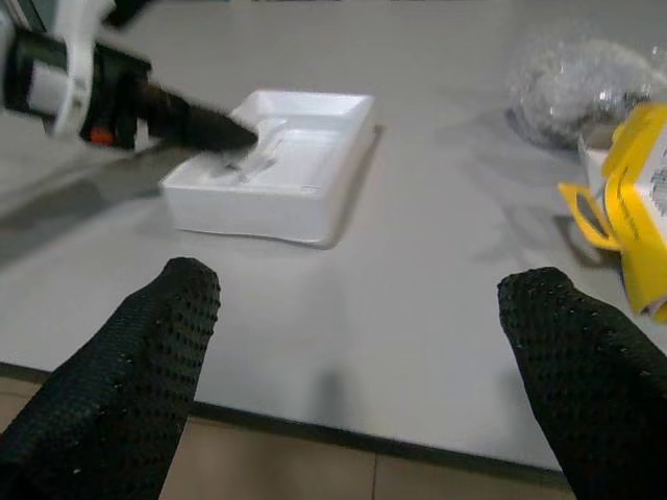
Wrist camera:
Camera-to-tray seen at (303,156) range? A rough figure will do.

328 mm

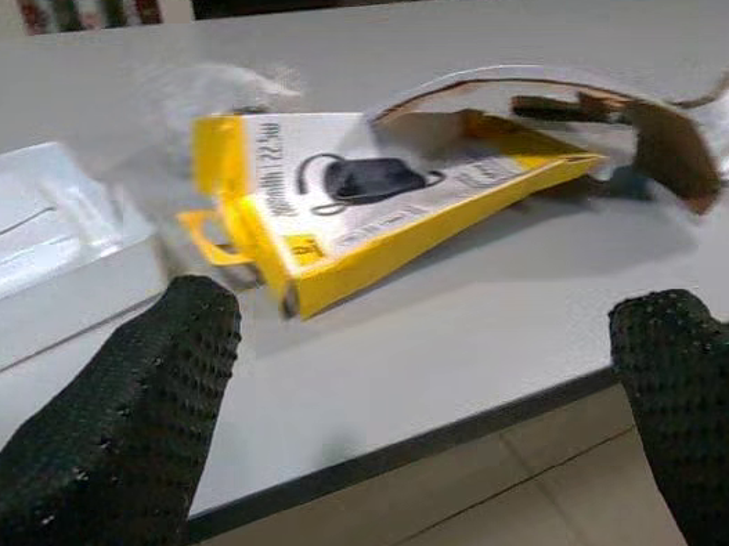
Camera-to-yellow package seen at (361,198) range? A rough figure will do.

289 mm

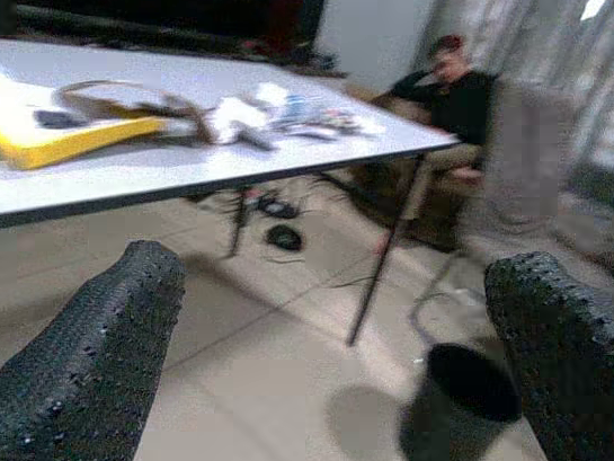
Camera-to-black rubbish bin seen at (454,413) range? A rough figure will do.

967 mm

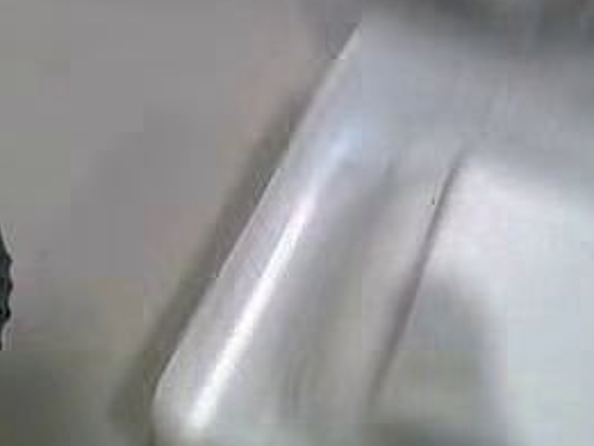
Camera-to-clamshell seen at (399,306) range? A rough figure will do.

196 mm

